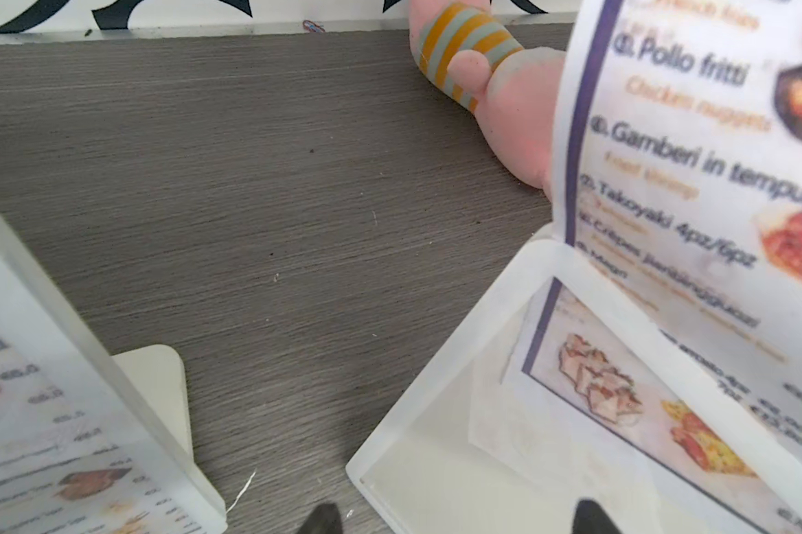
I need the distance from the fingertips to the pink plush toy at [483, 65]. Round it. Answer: 12 inches.
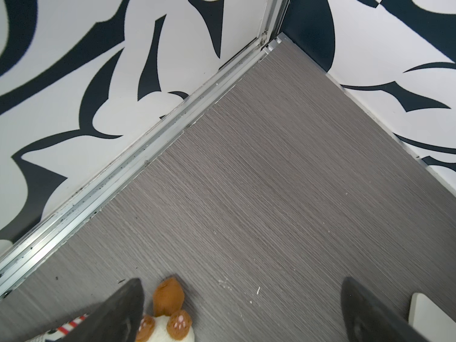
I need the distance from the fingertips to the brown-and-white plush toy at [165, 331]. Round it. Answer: 8 inches.
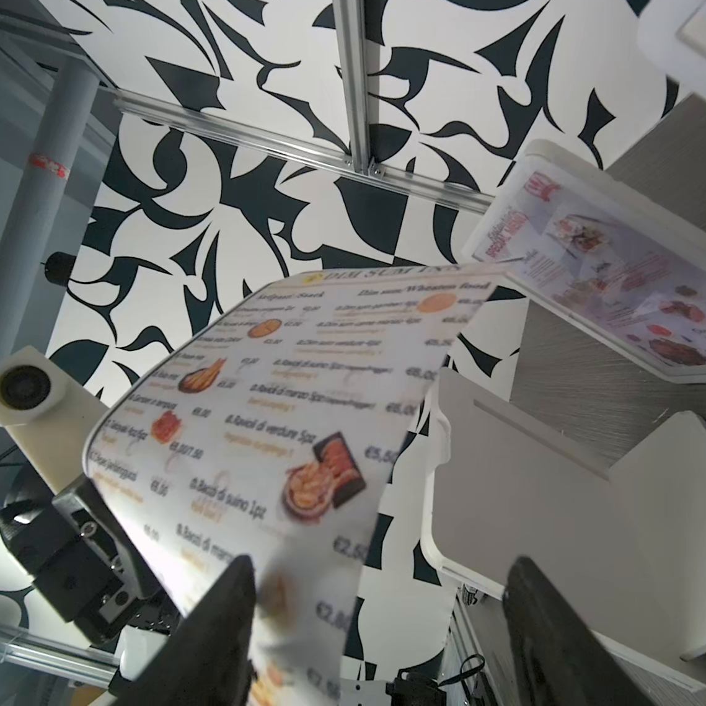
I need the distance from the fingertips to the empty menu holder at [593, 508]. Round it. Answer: 12 inches.
